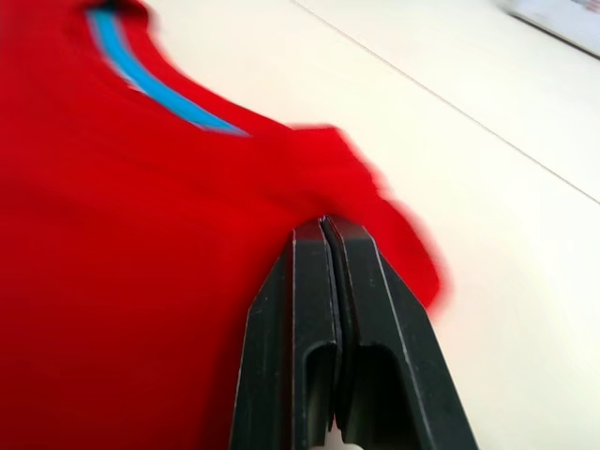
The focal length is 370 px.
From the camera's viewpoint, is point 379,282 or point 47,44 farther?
point 47,44

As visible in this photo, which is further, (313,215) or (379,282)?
(313,215)

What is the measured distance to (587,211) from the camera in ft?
0.573

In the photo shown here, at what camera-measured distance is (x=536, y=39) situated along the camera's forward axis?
404mm

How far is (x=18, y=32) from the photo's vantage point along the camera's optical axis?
0.149m

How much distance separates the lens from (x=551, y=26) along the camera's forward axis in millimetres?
416

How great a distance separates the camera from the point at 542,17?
41.9 centimetres

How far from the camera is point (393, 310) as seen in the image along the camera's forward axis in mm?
61

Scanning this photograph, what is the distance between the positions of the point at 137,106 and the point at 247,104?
4.1 cm

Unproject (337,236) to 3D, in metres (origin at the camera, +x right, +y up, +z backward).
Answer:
(0.008, -0.003, -0.075)

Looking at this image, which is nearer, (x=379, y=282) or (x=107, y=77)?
(x=379, y=282)

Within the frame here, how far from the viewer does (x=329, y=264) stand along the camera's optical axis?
6.9cm

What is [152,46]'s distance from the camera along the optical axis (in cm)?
16.2

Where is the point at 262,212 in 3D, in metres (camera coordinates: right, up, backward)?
(-0.010, 0.003, -0.101)

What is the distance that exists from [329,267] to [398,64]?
0.214 meters

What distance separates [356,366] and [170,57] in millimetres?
154

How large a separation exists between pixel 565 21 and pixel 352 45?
32.7cm
